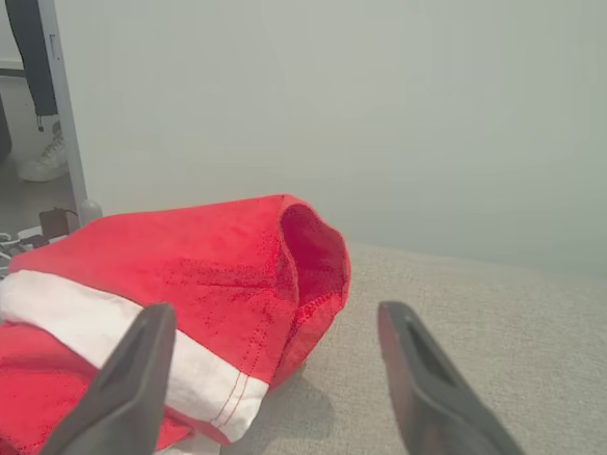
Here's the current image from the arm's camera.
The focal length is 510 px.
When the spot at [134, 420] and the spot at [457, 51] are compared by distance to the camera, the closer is the spot at [134, 420].
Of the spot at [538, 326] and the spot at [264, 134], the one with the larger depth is the spot at [264, 134].
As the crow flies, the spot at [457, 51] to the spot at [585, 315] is 0.396 metres.
